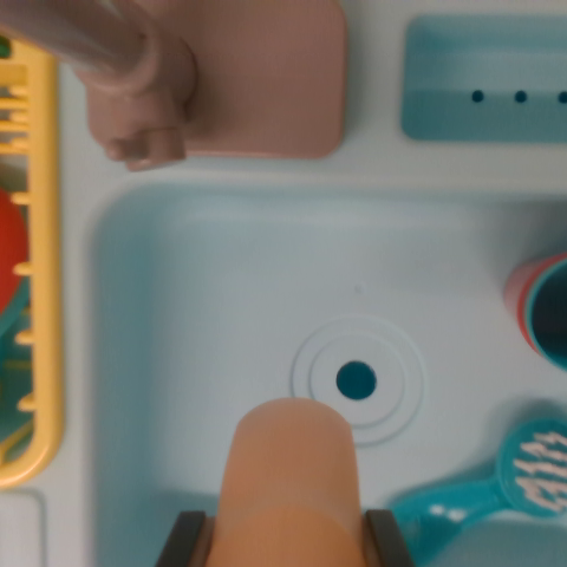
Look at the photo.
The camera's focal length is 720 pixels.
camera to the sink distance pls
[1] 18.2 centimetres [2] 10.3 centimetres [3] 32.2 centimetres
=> 3
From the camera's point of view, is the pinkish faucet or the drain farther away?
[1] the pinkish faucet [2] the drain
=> 2
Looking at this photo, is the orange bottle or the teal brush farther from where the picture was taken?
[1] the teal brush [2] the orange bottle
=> 1
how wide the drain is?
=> 1.8 centimetres.
